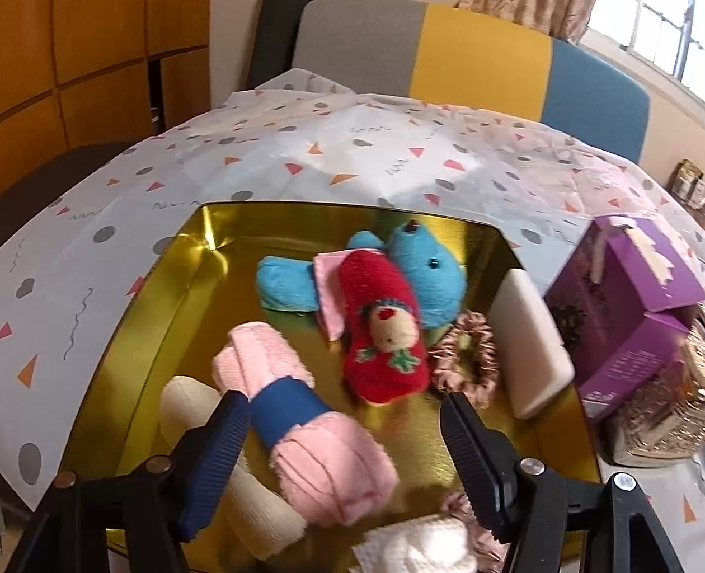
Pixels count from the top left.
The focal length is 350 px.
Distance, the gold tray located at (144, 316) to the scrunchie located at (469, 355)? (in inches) Around 9.4 in.
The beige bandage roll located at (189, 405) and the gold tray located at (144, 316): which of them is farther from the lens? the gold tray
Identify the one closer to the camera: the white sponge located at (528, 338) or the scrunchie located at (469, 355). I'd say the white sponge.
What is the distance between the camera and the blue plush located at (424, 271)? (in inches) 9.1 in, roughly.
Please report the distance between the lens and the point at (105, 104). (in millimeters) Maybe 755 mm.
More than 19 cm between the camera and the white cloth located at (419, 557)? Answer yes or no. no
